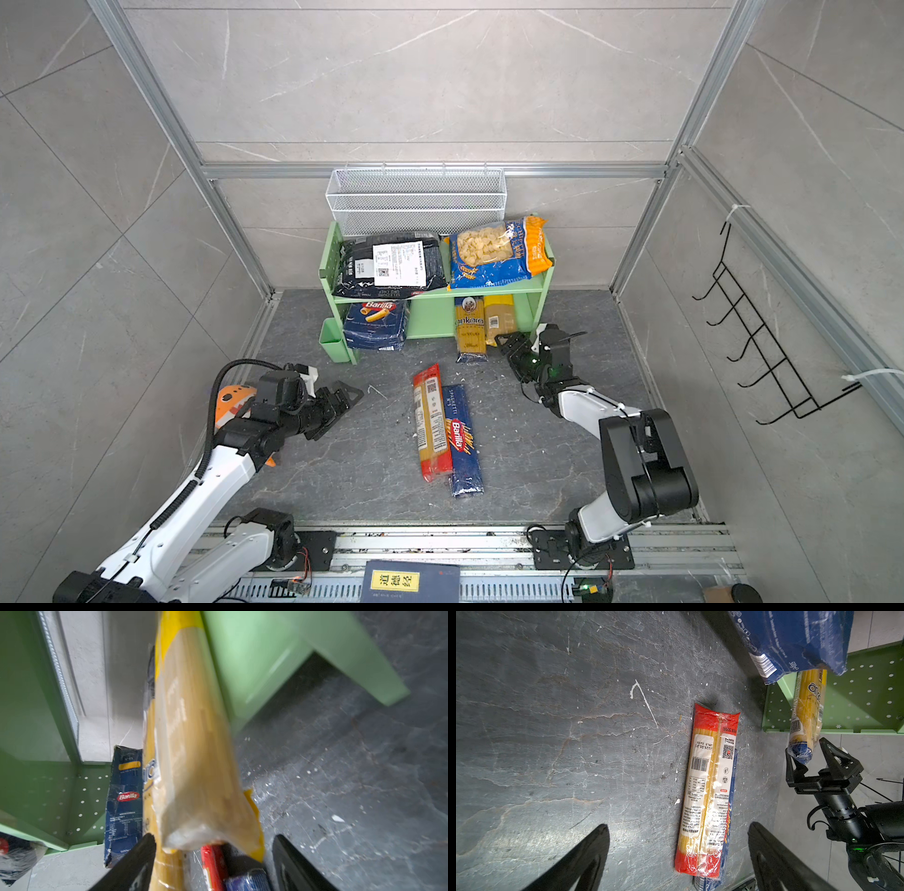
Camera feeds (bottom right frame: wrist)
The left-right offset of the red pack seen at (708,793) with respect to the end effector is five centimetres right.
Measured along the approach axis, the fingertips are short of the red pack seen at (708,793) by fifteen centimetres.
